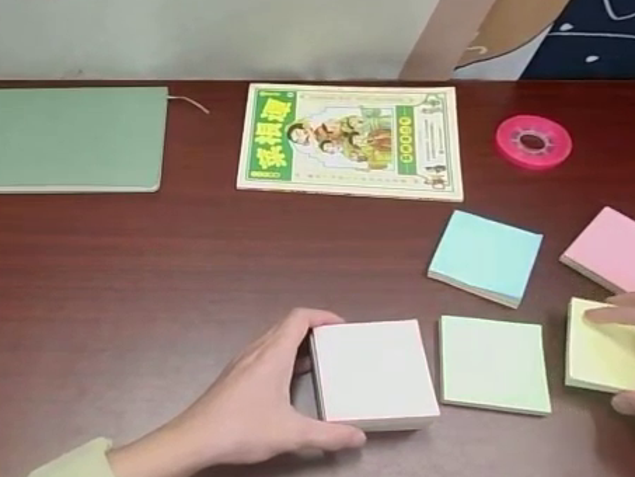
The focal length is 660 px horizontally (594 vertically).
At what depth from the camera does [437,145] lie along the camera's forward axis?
65.7 cm

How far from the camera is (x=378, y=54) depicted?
678 mm

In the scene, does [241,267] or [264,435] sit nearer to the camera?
[264,435]

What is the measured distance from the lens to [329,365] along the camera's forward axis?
1.558 feet

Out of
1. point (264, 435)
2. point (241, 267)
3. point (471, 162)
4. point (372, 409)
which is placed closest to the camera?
point (264, 435)

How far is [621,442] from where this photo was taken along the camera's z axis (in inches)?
20.65

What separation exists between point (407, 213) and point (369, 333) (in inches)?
6.53

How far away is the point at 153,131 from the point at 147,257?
0.156m

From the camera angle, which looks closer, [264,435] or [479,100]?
[264,435]

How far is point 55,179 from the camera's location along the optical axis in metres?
0.594

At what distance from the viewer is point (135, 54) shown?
0.645m

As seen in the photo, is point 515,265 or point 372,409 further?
point 515,265

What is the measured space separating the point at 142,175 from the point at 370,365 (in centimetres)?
29.1

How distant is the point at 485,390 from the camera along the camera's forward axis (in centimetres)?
52.5

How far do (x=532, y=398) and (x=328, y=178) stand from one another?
0.265 meters

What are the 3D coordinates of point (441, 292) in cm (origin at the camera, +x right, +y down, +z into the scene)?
(10.1, 4.9, 57.4)

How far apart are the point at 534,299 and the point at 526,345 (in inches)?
1.85

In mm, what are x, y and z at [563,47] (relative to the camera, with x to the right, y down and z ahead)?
(247, -217, 700)

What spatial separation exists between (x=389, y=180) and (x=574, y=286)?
183mm

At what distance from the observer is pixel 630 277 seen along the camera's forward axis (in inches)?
23.01

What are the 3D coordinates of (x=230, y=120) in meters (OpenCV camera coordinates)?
(-0.088, -0.132, 0.656)

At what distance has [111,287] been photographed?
0.551 metres

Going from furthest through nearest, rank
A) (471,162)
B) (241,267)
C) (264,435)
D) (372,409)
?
1. (471,162)
2. (241,267)
3. (372,409)
4. (264,435)
